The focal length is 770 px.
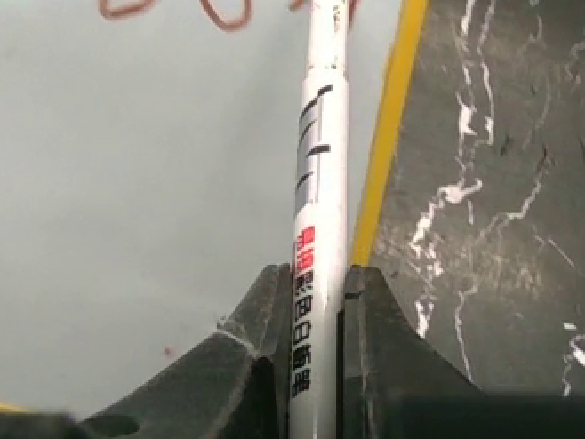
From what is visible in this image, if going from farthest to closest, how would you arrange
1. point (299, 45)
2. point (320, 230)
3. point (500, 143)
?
point (500, 143), point (299, 45), point (320, 230)

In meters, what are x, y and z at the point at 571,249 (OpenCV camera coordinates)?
(0.140, 0.015, 0.376)

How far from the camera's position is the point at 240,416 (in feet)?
0.252

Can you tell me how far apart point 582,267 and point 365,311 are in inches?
11.58

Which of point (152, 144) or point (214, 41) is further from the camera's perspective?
point (152, 144)

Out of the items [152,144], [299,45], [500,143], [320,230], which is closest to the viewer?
[320,230]

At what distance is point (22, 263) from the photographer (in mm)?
278

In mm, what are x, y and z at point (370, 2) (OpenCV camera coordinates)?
(20, -53, 187)

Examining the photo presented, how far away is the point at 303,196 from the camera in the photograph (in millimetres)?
145

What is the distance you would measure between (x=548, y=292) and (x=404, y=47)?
0.221m

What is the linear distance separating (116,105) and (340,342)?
0.421 feet

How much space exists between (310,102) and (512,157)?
0.846 feet

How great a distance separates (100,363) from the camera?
0.303 metres

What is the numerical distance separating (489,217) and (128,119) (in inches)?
8.39

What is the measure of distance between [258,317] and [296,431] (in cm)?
1.7

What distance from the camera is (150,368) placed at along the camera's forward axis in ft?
0.976

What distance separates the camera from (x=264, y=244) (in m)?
0.245

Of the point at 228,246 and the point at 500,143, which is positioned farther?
the point at 500,143

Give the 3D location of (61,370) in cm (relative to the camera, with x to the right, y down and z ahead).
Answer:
(-8.9, 5.9, 31.2)

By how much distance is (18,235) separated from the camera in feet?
0.883

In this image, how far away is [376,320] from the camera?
10.9 centimetres

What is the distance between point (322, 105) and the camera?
0.150 m

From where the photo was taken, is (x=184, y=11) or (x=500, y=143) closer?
(x=184, y=11)
